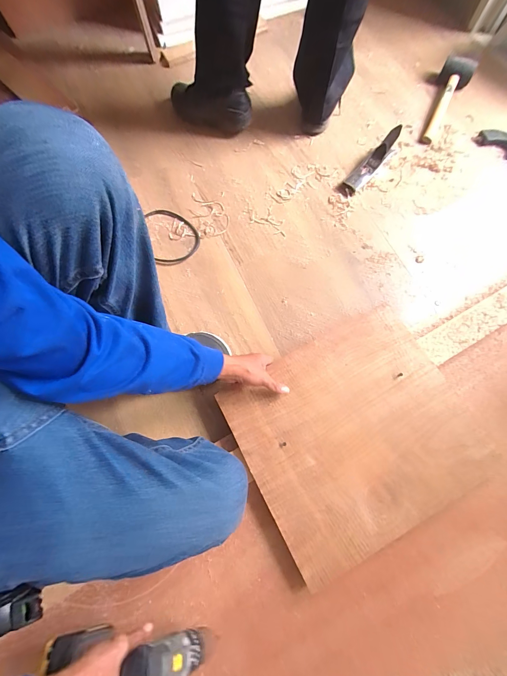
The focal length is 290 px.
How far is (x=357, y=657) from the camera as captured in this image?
50.6 centimetres

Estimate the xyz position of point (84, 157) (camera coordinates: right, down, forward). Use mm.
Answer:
(-137, -147, 234)

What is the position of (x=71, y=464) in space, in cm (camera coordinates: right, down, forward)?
(-21.3, 14.9, 33.8)

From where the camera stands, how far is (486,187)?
79.8cm

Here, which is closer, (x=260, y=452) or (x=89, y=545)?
(x=89, y=545)

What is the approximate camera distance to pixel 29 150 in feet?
0.707

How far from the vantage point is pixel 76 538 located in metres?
0.332

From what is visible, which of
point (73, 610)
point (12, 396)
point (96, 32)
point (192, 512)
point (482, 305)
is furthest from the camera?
point (96, 32)

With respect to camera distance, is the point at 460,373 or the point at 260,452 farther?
the point at 460,373

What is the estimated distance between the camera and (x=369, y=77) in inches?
35.56

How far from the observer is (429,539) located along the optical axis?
0.554m

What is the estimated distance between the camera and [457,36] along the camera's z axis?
88.0 cm

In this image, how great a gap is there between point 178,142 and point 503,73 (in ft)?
3.313

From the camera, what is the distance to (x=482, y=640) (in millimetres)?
506

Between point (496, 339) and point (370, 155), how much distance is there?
0.581 m

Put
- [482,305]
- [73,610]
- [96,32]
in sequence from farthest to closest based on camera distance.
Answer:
[96,32], [482,305], [73,610]

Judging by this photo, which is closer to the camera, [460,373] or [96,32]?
[460,373]

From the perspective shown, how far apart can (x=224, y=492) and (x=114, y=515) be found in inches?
5.26

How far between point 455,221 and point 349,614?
942 millimetres

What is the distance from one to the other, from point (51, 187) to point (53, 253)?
5.9 centimetres

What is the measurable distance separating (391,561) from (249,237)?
0.795 meters

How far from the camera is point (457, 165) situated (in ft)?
2.663

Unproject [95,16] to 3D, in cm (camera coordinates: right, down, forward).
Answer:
(-51.1, -103.9, 93.2)
